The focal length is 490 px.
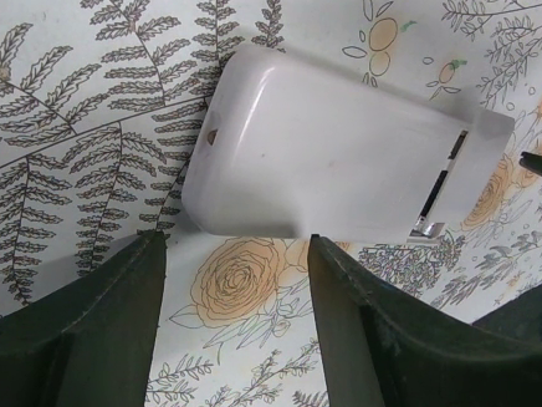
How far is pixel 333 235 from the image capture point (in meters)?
0.171

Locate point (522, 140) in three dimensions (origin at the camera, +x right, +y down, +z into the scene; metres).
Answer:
(0.127, -0.032, 0.252)

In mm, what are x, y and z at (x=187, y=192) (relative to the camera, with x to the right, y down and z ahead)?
(-24, -3, 135)

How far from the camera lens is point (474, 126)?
18.7 centimetres

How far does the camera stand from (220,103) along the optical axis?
0.417 feet

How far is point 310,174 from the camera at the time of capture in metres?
0.148

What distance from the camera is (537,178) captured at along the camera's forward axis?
0.282 meters

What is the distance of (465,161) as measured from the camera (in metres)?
0.193

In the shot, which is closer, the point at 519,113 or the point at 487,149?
the point at 487,149

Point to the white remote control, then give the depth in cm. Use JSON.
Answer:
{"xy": [349, 163], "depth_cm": 15.6}

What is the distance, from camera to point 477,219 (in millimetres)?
264

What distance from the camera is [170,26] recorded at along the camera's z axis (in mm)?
120

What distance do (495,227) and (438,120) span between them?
0.133 m

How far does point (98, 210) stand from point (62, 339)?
6.8 centimetres

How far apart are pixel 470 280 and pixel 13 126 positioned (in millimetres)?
265

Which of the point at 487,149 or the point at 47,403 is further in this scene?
the point at 487,149

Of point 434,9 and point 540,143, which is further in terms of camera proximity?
point 540,143

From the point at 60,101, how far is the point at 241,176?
50 millimetres
